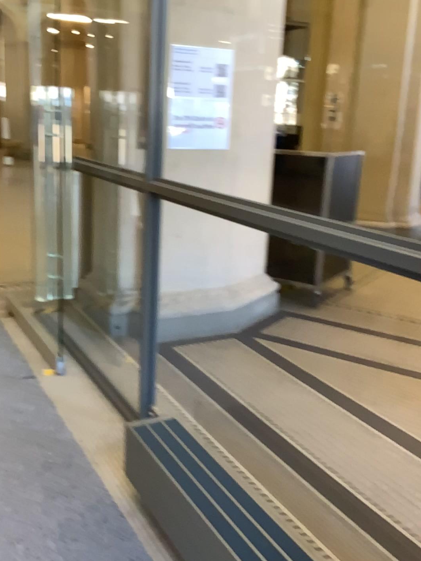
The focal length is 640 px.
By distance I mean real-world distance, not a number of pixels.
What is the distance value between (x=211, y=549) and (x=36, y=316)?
2930 mm

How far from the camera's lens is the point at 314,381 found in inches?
143

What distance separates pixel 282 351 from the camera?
13.4 ft

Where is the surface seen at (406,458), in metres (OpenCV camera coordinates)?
(0.86, 0.78, 2.86)

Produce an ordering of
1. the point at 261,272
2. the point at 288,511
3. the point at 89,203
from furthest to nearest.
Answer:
the point at 261,272 → the point at 89,203 → the point at 288,511

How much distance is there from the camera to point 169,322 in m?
4.13

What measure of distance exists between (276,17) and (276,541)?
3.39 m

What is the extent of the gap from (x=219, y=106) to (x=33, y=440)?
7.66 feet

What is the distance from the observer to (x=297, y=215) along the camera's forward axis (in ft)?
5.66

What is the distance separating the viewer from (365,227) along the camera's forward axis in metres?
1.57

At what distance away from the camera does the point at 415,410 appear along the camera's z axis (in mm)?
3333

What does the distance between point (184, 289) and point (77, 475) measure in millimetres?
1850

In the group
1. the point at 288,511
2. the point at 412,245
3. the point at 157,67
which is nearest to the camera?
the point at 412,245

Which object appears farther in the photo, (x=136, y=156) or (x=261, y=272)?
(x=261, y=272)

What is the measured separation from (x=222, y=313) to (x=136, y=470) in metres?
2.14

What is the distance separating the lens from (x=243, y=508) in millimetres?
1873

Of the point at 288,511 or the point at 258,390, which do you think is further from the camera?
the point at 258,390

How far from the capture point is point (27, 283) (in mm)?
4932

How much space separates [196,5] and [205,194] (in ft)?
6.97

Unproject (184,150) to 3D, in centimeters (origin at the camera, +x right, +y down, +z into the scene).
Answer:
(-16, -81, 396)

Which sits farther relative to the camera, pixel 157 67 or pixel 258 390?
pixel 258 390

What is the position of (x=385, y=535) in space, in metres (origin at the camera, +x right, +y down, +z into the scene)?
(0.62, 0.91, 2.32)

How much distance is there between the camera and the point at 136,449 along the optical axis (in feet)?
7.40
